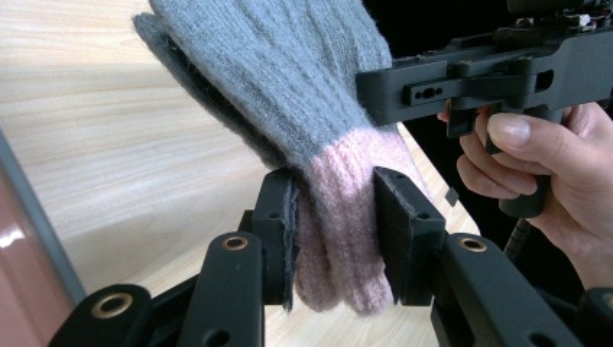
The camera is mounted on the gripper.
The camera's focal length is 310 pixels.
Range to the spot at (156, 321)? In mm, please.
58 millimetres

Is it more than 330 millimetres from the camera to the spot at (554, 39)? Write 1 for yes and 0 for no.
0

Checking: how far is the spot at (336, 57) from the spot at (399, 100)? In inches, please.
1.3 inches

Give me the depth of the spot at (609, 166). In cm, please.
16.2 centimetres

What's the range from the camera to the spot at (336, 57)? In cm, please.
13.7 centimetres

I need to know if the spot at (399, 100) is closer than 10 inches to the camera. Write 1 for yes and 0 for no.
1

